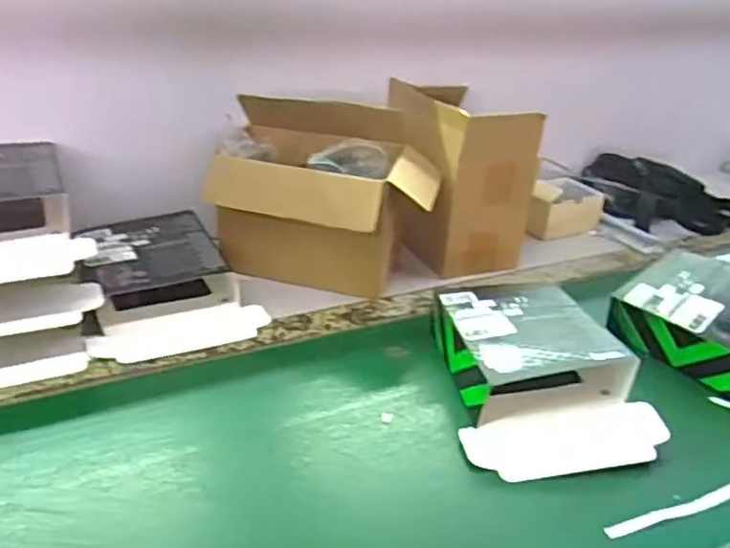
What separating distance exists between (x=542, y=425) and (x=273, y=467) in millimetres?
269

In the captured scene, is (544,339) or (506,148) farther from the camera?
(506,148)

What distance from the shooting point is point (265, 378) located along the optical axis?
0.69 meters

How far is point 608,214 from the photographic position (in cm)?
113.0

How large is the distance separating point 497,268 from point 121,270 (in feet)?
1.67

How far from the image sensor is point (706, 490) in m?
0.59

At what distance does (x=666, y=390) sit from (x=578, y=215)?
0.45 m

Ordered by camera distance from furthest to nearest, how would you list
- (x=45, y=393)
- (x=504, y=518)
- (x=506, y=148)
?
(x=506, y=148)
(x=45, y=393)
(x=504, y=518)

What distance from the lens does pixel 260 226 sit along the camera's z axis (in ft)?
2.82

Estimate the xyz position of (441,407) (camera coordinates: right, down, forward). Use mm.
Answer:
(80, 139, 679)

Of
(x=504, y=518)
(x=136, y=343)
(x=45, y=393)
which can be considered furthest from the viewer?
(x=136, y=343)

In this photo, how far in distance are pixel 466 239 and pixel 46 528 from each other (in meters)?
0.60

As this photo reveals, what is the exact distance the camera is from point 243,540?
0.53 meters

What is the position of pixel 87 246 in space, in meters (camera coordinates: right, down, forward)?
(-0.296, -0.029, 0.695)

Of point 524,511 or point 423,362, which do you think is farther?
point 423,362

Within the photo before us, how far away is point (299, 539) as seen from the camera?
0.54 meters

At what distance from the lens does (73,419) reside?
626 mm

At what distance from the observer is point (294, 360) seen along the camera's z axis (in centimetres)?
73.3

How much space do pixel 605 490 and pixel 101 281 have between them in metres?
0.58

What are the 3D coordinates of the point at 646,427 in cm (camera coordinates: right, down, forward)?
(27.8, 15.2, 64.5)

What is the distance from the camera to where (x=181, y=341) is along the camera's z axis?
737 mm

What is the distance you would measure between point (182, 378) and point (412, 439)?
0.25 metres

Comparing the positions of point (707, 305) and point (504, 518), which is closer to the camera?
point (504, 518)
